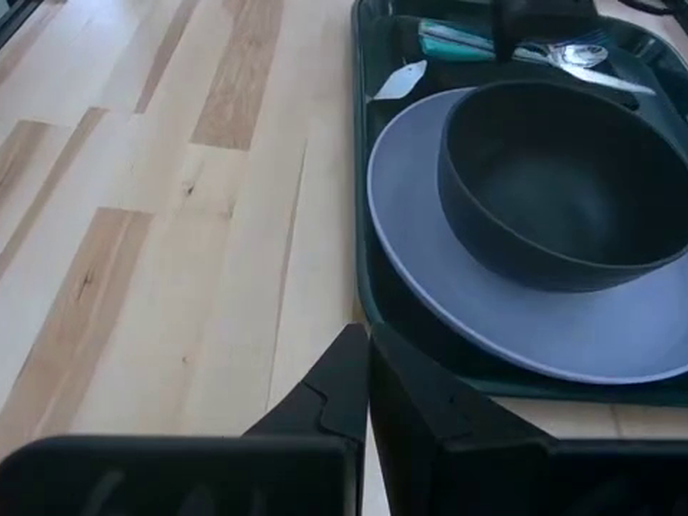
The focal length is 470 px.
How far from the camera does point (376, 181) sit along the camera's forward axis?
0.316 m

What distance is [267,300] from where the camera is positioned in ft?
0.936

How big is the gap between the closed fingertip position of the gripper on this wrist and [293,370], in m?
0.161

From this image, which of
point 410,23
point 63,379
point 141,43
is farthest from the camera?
point 410,23

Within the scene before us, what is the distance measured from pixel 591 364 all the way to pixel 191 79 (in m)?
0.373

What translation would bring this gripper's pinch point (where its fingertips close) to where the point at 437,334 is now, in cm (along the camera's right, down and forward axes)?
(5.0, 2.6, 17.2)

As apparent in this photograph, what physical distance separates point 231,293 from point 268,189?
0.091m

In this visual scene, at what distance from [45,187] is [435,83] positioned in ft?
1.093

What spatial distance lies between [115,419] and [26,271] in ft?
0.371

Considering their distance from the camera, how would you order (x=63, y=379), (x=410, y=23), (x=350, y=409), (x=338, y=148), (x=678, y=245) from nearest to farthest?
(x=350, y=409) < (x=63, y=379) < (x=678, y=245) < (x=338, y=148) < (x=410, y=23)

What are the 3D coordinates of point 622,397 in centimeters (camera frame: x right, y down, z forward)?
(15.5, 7.8, 26.6)

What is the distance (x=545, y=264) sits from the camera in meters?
0.258

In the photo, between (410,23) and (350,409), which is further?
(410,23)

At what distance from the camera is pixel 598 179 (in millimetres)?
335

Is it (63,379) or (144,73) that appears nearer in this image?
(63,379)

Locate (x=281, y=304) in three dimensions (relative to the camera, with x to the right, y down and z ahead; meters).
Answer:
(-0.039, 0.029, 0.285)

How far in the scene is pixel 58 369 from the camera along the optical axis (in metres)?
0.241

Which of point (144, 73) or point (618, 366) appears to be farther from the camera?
point (144, 73)

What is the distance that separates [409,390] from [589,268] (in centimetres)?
21.5

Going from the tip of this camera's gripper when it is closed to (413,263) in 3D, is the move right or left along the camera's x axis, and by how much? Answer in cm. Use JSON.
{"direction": "right", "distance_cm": 3.8}

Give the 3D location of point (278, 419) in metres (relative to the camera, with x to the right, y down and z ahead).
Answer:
(-0.009, 0.022, 0.063)

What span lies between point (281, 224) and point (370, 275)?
0.078 meters

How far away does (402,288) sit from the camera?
0.973ft

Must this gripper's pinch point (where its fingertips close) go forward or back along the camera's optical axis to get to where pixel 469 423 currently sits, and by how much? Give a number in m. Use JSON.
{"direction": "back", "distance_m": 0.047}

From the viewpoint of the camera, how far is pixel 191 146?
0.353 metres

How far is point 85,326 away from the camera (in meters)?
0.257

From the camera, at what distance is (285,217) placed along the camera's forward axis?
0.326m
